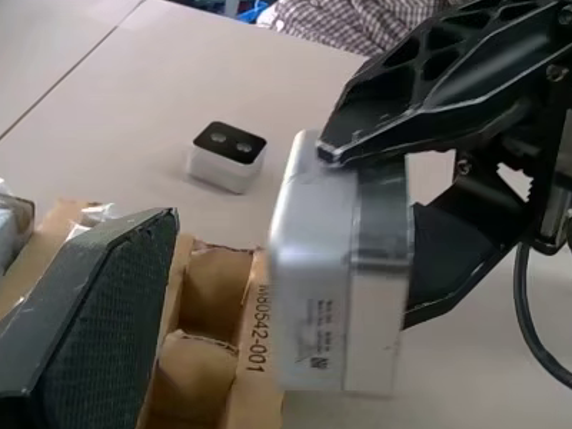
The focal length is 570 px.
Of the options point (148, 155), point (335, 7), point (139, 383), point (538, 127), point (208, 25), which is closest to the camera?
point (139, 383)

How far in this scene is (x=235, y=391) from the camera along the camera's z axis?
188 mm

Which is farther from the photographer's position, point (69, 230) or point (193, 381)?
point (69, 230)

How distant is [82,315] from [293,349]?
0.049 meters

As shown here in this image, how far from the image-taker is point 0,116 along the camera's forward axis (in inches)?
13.65

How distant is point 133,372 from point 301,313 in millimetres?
30

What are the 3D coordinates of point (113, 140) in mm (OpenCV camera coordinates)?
(-107, -46, 356)

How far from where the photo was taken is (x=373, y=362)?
107mm

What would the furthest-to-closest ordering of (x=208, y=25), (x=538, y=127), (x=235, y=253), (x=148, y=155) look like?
(x=208, y=25), (x=148, y=155), (x=235, y=253), (x=538, y=127)

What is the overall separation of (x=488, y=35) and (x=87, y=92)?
33.9 cm

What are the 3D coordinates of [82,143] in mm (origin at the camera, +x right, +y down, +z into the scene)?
(-123, -43, 345)

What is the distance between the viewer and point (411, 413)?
0.794ft

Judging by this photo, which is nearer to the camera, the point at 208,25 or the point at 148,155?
the point at 148,155

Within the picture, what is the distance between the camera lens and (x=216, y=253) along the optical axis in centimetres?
22.6

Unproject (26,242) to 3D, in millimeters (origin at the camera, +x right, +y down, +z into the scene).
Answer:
(-99, 11, 222)

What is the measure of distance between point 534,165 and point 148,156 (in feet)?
0.833

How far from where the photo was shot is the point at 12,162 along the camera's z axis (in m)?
0.317

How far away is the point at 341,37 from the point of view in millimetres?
886

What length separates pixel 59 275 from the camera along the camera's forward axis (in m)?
0.073

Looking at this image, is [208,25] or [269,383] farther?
[208,25]

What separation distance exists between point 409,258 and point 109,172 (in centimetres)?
26.8

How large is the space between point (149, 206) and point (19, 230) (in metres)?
0.100

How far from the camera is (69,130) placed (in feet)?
1.157
